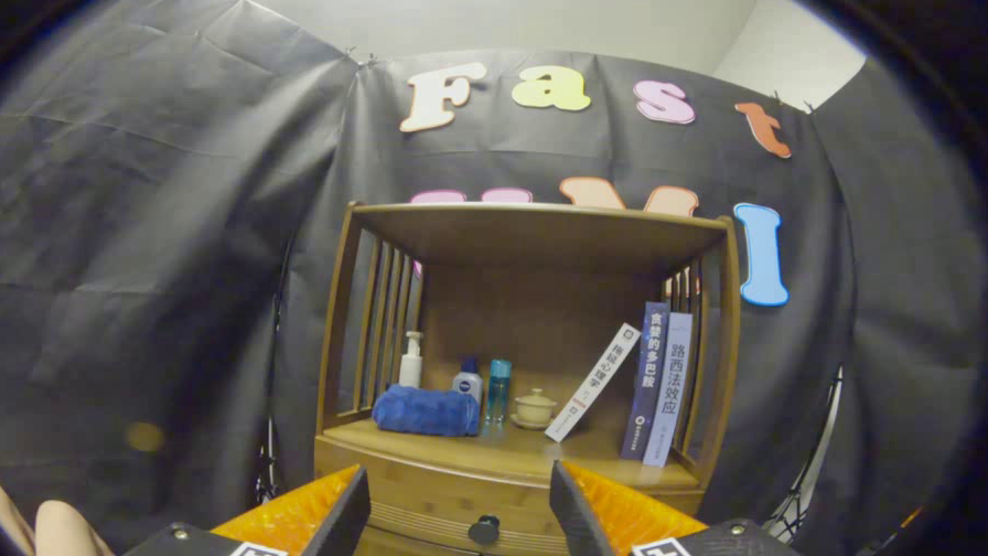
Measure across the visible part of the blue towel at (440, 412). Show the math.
Real span ~ 16.7 cm
Edge pixels: (374, 406), (478, 416)
Apparent span = sqrt((478 - 374)**2 + (416 - 406)**2) = 104 px
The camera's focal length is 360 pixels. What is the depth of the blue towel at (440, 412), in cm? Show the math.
Depth = focal length * real span / apparent span = 360 * 16.7 / 104 = 57.8 cm
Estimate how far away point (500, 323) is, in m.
0.78
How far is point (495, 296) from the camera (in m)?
0.79
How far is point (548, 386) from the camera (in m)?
0.74
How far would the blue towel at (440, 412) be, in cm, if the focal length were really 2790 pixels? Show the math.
Depth = focal length * real span / apparent span = 2790 * 16.7 / 104 = 448.0 cm
